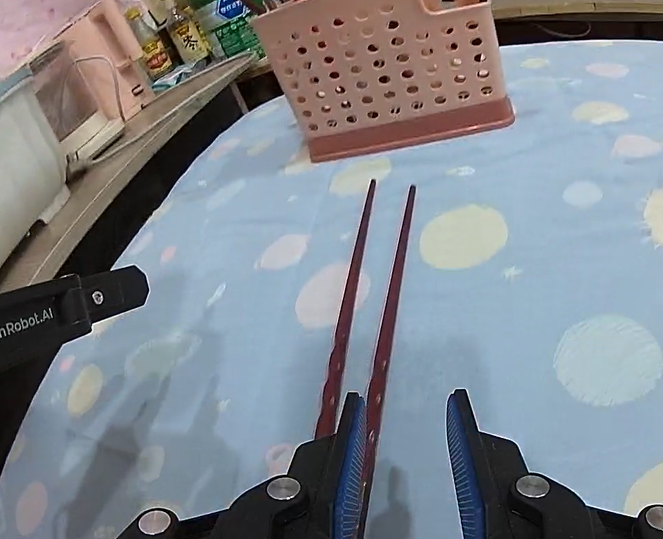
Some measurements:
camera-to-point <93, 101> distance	64.7cm
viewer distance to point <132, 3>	90.9cm
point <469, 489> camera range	7.6cm
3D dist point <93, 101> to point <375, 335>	71.7cm
